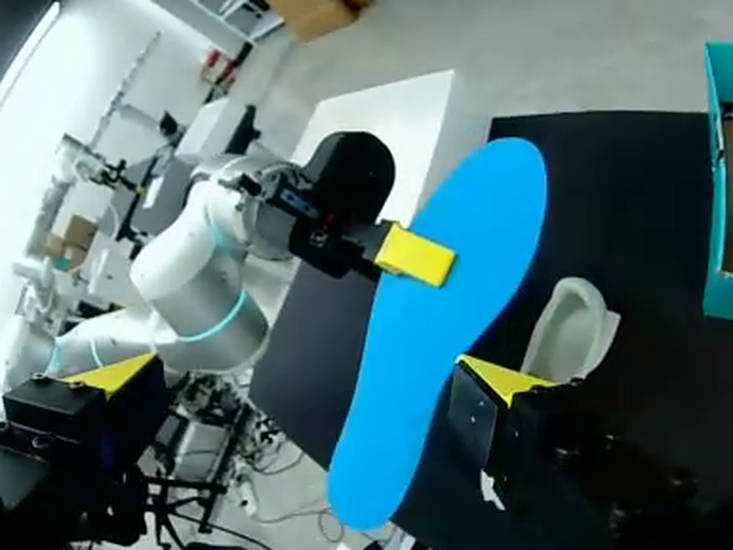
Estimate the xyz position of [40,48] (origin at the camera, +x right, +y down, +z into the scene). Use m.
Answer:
(-3.554, -2.416, 2.821)

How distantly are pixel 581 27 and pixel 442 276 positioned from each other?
1959 mm

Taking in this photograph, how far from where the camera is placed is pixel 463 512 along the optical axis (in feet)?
1.598

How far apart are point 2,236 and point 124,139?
1843mm

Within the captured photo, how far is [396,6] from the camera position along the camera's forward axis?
8.452 feet

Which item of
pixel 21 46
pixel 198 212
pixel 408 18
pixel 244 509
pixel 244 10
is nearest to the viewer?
pixel 198 212

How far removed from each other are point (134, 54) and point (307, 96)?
2.515m

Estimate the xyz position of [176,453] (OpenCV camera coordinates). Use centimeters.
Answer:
(-94.9, 97.6, 180.0)

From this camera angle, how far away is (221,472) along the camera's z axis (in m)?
1.961

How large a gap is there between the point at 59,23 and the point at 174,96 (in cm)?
175.4

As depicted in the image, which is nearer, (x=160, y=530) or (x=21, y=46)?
(x=160, y=530)

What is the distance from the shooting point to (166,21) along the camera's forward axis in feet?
12.096

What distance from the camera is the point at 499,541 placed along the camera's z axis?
0.436m

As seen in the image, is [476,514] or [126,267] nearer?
[476,514]

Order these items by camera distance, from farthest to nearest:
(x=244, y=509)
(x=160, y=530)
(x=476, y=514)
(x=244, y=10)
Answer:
(x=244, y=10) > (x=160, y=530) > (x=244, y=509) > (x=476, y=514)

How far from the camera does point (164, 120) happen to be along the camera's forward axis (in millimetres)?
2737

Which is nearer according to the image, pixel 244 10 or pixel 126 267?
pixel 126 267

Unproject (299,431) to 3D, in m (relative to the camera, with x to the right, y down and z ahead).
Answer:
(-0.122, 0.310, 0.745)

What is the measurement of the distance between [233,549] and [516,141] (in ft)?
7.182

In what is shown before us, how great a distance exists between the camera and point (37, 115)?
9.954 feet

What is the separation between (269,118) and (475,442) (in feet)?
11.849

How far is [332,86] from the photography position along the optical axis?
2.770 m

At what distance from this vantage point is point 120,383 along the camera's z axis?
0.290ft
